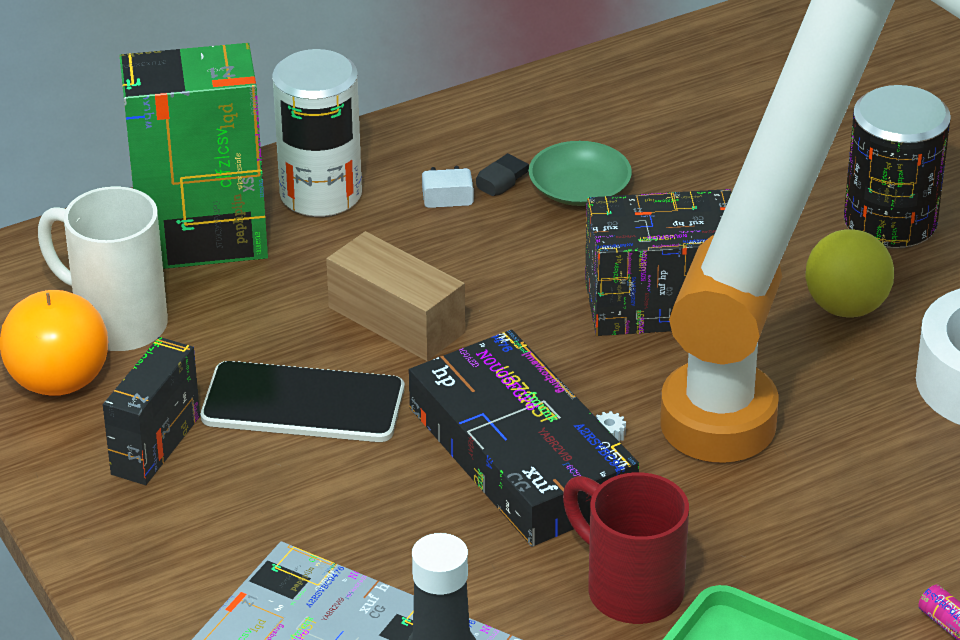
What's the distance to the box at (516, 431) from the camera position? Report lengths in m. 2.01 metres
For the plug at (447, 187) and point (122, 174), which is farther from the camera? point (122, 174)
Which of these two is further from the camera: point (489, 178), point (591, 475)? point (489, 178)
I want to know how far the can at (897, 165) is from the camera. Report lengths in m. 2.17 metres
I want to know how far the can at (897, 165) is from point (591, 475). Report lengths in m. 0.39 metres
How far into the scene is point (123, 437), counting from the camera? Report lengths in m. 2.00 metres
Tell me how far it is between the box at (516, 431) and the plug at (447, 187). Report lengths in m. 0.32 metres
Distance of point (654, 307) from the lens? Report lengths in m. 2.14 metres
